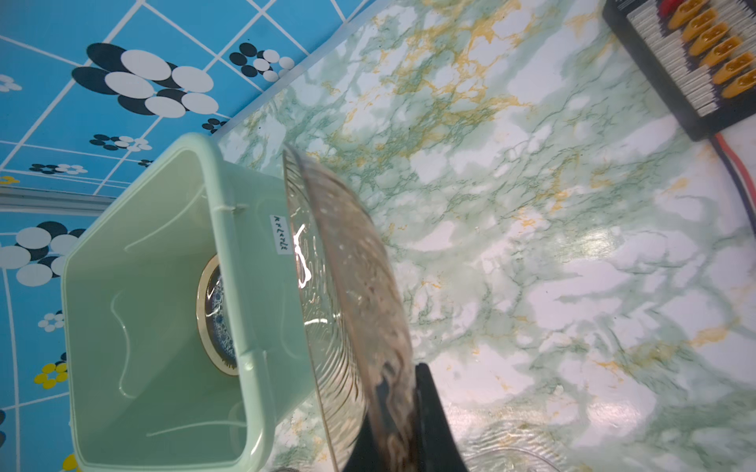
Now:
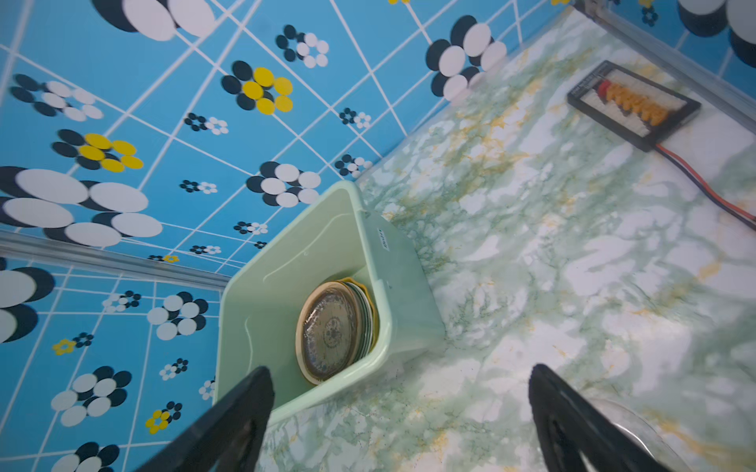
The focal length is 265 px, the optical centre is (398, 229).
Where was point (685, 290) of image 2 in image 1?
[670, 353]
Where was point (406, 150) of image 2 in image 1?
[341, 50]
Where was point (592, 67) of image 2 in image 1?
out of view
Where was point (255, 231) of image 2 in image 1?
[131, 147]
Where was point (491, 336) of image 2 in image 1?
[429, 348]
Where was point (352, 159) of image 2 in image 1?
[258, 52]
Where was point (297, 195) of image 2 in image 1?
[179, 101]
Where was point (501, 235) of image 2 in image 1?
[458, 224]
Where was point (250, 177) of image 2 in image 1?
[76, 68]
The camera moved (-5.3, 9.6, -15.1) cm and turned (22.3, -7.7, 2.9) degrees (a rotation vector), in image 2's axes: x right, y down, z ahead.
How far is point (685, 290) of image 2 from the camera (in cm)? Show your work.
Match in image 1: (670, 353)
Lens distortion: small
Corrected for the turn = (670, 353) rotated by (-22.3, 7.7, -2.9) degrees = (902, 544)
Shift in y = 544 - 290 = 254 px
Pixels from centre = 544 - 229 = 315 px
Depth = (focal length × move down - pixels from centre × move ahead) / shift = (265 × 9.6 - 315 × (-15.1)) / 254 = (2544 - (-4756.5)) / 254 = 7300.5 / 254 = 28.7 cm
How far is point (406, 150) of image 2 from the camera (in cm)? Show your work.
Match in image 1: (341, 50)
Lens distortion: small, but non-square pixels can throw off triangulation
Depth ≈ 62.0 cm
